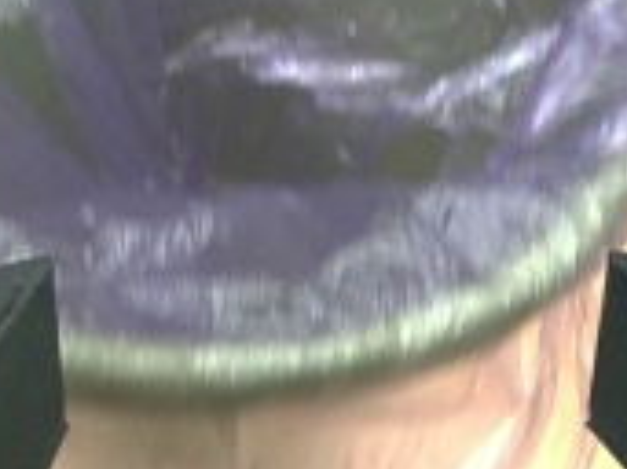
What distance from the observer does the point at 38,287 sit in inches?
3.51

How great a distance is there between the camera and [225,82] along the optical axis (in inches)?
9.34

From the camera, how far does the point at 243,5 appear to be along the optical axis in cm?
23.1

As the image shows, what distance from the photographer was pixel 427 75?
22.6 centimetres

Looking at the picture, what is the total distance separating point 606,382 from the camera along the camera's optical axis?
100mm

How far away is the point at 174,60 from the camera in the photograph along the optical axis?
23.6 cm

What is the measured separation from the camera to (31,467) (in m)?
0.085

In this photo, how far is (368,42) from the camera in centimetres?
22.9

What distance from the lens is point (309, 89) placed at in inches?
9.18

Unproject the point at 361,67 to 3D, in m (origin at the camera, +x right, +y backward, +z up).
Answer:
(0.013, -0.230, 0.048)
